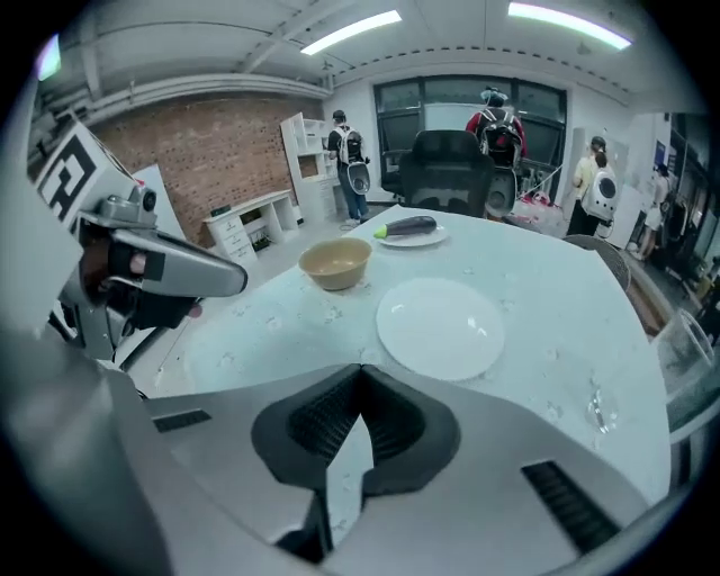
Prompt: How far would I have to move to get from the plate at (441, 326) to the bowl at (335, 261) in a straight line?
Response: Approx. 0.210 metres.

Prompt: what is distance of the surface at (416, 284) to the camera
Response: Approx. 0.247 metres.

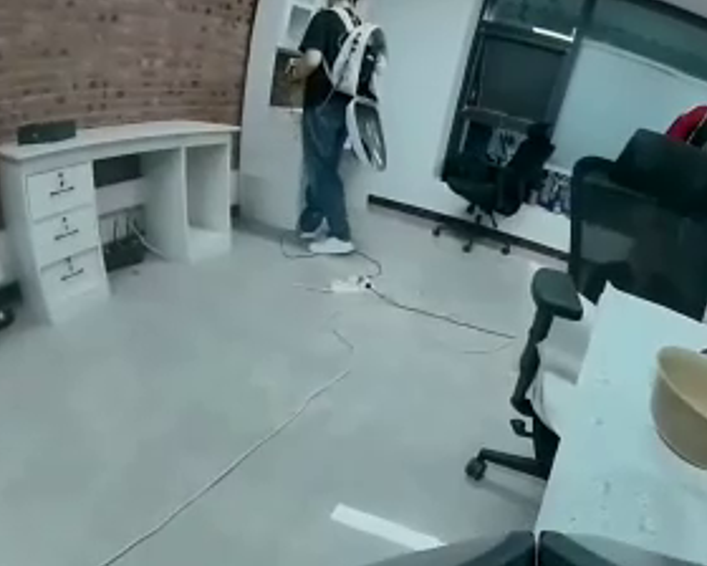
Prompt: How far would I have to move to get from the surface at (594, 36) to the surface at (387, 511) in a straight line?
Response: Approx. 3.853 metres.

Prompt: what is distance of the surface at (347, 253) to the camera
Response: Approx. 2.649 metres.

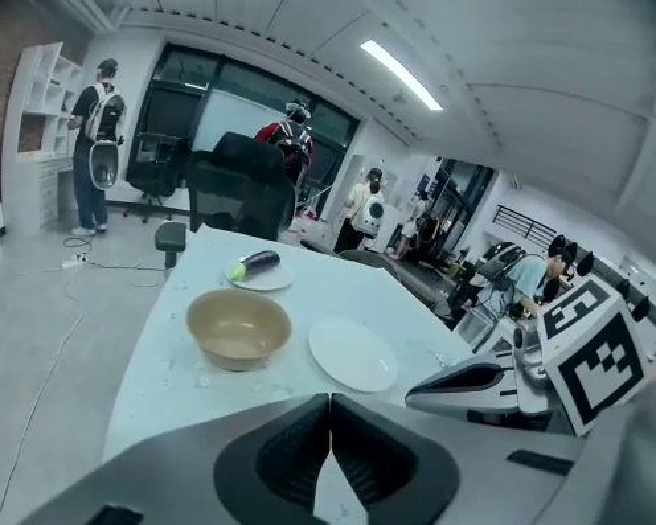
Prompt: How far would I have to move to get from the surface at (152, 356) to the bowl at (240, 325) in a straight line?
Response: Approx. 0.110 metres.

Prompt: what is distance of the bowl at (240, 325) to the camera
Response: Approx. 0.239 metres.

